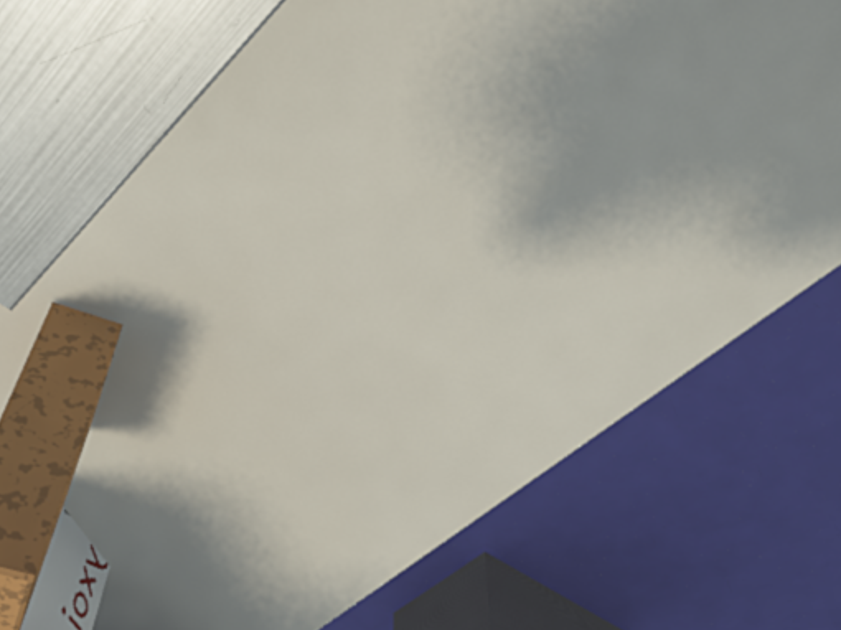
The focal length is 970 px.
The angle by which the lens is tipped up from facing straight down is 38 degrees.
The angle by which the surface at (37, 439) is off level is 90 degrees.
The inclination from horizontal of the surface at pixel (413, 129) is 0 degrees.
